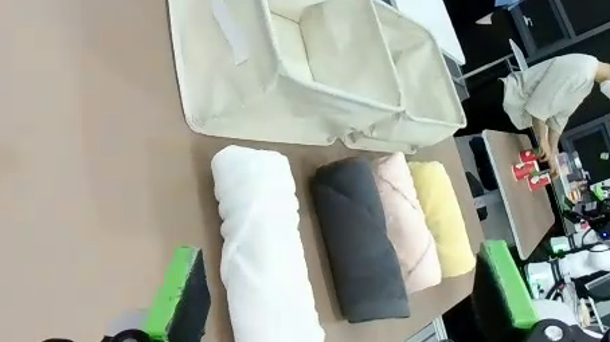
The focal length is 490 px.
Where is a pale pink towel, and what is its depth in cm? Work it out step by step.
Position in the image: (409, 234)
Endpoints: (383, 157), (427, 285)
Apparent size = √((427 - 383)² + (285 - 157)²) = 135 px
True size ≈ 20.8 cm
Distance = focal length × true size / apparent size = 490 × 20.8 / 135 = 75.5 cm
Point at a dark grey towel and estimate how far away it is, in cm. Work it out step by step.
Position in the image: (364, 264)
Endpoints: (336, 163), (378, 318)
Apparent size = √((378 - 336)² + (318 - 163)²) = 161 px
True size ≈ 20.3 cm
Distance = focal length × true size / apparent size = 490 × 20.3 / 161 = 61.8 cm
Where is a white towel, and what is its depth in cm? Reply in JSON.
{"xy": [277, 329], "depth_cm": 40.4}
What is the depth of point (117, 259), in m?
0.373
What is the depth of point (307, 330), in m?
0.419
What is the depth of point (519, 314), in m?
0.106
